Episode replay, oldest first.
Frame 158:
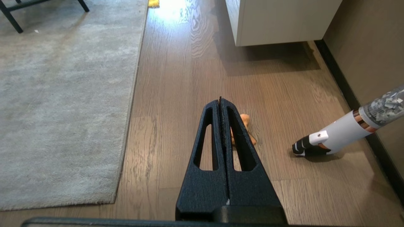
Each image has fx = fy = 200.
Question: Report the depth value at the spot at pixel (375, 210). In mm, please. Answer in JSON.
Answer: {"answer_mm": 608}

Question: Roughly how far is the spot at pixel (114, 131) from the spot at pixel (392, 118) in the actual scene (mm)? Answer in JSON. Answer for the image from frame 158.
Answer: {"answer_mm": 871}

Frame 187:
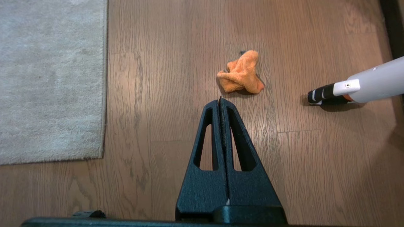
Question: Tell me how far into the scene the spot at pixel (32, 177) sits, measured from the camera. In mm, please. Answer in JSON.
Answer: {"answer_mm": 608}

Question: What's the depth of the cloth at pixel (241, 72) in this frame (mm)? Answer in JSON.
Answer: {"answer_mm": 561}

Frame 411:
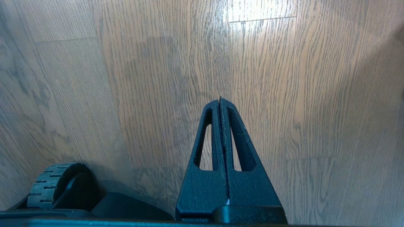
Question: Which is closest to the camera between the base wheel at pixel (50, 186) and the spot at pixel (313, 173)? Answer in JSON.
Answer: {"answer": "base wheel at pixel (50, 186)"}

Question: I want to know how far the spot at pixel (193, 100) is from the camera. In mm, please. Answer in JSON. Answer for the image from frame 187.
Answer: {"answer_mm": 622}

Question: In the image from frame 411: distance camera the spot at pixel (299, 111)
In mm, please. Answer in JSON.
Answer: {"answer_mm": 437}

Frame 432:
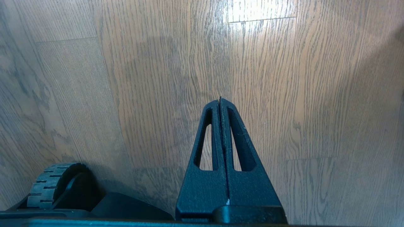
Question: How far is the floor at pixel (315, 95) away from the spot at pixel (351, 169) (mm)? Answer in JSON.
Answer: {"answer_mm": 223}

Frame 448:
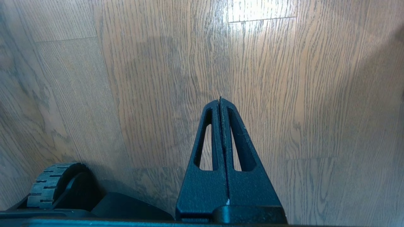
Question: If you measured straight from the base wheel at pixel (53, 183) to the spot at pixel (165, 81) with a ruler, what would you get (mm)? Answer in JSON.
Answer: {"answer_mm": 297}

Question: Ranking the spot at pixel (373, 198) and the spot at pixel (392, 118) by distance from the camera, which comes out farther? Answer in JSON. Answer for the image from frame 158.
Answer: {"answer": "spot at pixel (373, 198)"}

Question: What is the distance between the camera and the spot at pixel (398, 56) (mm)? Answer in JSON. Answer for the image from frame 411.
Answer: {"answer_mm": 393}

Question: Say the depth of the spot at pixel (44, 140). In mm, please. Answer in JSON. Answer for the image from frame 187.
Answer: {"answer_mm": 614}

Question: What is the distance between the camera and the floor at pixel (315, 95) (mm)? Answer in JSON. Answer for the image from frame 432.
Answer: {"answer_mm": 423}

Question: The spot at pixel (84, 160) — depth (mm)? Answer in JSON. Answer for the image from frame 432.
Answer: {"answer_mm": 490}

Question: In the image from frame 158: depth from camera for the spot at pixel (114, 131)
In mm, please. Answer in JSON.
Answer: {"answer_mm": 804}

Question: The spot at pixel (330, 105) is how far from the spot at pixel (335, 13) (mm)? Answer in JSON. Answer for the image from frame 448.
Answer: {"answer_mm": 183}

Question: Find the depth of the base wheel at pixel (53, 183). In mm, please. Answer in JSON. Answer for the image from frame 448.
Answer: {"answer_mm": 391}

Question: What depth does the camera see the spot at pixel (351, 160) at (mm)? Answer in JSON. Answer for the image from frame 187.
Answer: {"answer_mm": 573}

